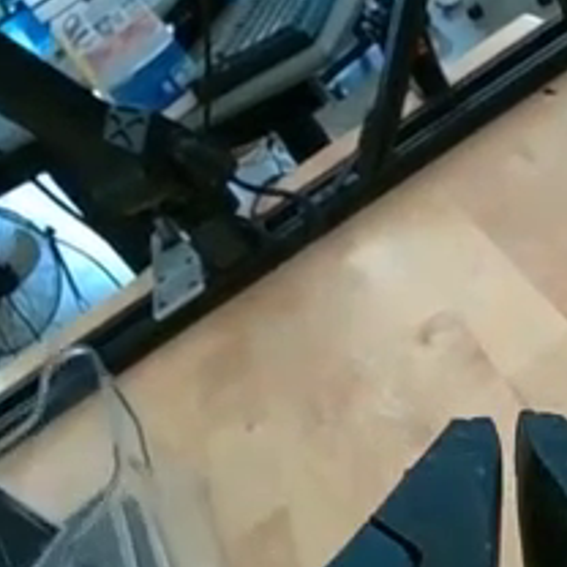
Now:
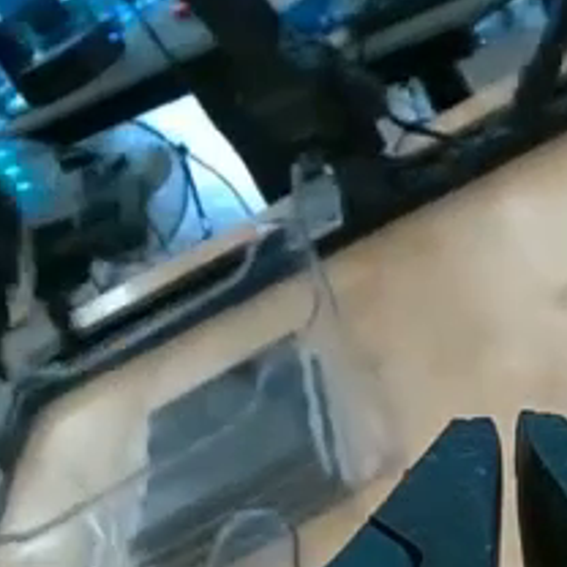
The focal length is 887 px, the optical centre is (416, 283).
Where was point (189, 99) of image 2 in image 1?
[44, 179]
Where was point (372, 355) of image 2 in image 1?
[245, 417]
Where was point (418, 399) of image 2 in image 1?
[293, 455]
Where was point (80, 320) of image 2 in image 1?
out of view
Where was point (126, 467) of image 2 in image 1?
out of view
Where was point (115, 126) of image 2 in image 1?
out of view
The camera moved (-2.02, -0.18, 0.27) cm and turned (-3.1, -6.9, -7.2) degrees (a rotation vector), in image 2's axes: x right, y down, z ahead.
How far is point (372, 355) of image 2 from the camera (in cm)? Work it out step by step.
Same point in image 1: (245, 417)
Lens distortion: small
Corrected for the turn = (245, 417) rotated by (3.1, 6.9, 7.2) degrees = (342, 351)
Parallax in x = 342 - 372 = -30 px
Pixels from centre = 342 - 416 = -74 px
Depth = (focal length · move right - pixels from centre · move ahead) / parallax = (887 · (-2.02) - (-74) · 0.27) / (-30) = (-1791.74 - (-19.98)) / (-30) = -1771.76 / (-30) = 59.1 cm
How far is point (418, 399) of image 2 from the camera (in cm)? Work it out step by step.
Same point in image 1: (293, 455)
Lens distortion: small
Corrected for the turn = (293, 455) rotated by (3.1, 6.9, 7.2) degrees = (384, 394)
Parallax in x = 384 - 418 = -34 px
Pixels from centre = 384 - 416 = -32 px
Depth = (focal length · move right - pixels from centre · move ahead) / parallax = (887 · (-2.02) - (-32) · 0.27) / (-34) = (-1791.74 - (-8.64)) / (-34) = -1783.1 / (-34) = 52.4 cm
